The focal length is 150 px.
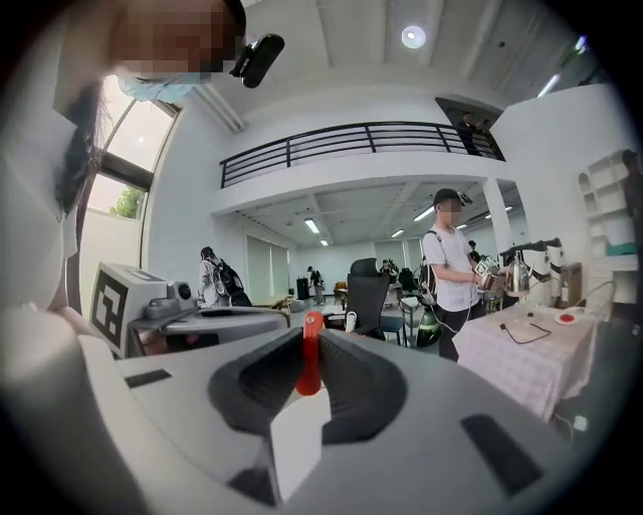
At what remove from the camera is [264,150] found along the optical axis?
8.775 feet

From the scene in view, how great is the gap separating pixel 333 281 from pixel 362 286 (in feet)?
14.014

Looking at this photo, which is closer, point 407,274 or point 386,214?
point 386,214

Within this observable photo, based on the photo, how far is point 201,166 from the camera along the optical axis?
7.531 ft

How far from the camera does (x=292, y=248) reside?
582.7 centimetres

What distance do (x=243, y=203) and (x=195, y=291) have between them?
68.93 inches

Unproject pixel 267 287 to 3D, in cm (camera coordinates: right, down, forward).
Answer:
(-158.8, 99.5, 486.6)

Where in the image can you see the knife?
[311,355]

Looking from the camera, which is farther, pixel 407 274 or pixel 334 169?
pixel 407 274

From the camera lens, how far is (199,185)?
2.297 metres

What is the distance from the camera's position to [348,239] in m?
5.237

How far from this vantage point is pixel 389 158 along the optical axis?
198.2cm

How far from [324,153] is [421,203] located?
277.8 centimetres

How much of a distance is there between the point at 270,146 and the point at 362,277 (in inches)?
120.71

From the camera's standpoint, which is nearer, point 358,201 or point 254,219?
point 358,201

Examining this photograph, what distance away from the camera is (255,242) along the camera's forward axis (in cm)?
436.4

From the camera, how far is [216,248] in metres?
2.756

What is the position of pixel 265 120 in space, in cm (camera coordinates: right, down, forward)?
(-115.7, -318.4, 272.3)
